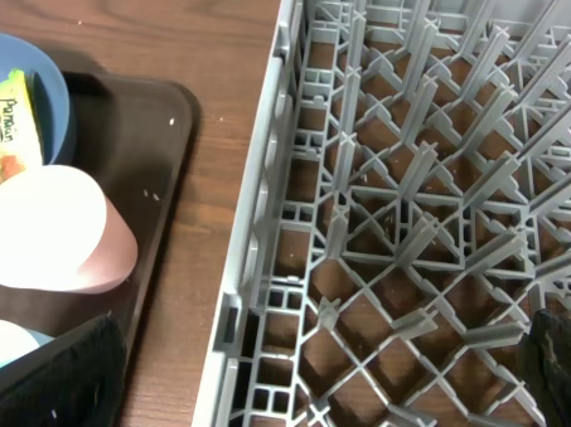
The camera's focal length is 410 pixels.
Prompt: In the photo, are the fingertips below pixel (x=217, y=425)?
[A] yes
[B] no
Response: [B]

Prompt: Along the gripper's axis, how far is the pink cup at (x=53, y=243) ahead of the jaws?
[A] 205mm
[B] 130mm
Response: [B]

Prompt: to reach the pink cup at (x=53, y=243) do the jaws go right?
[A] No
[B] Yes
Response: [A]

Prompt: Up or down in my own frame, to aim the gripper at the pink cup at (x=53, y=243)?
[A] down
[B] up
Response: [A]

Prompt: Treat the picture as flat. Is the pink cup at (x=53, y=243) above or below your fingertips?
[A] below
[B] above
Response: [B]

